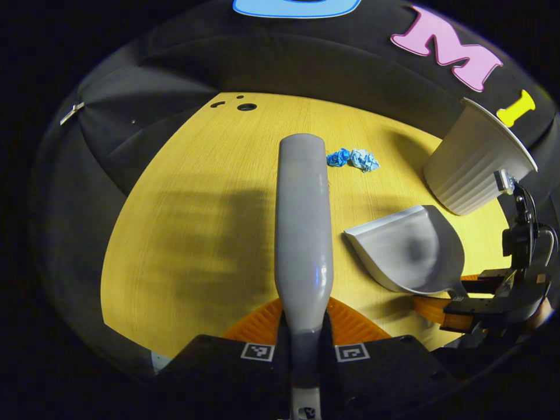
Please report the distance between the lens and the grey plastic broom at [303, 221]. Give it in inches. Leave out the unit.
4.1
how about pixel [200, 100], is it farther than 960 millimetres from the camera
No
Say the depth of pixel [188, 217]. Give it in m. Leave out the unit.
0.250
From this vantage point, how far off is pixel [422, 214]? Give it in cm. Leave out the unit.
27.1
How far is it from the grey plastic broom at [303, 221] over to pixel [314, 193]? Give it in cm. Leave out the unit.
2.2
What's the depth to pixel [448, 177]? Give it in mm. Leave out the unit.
251
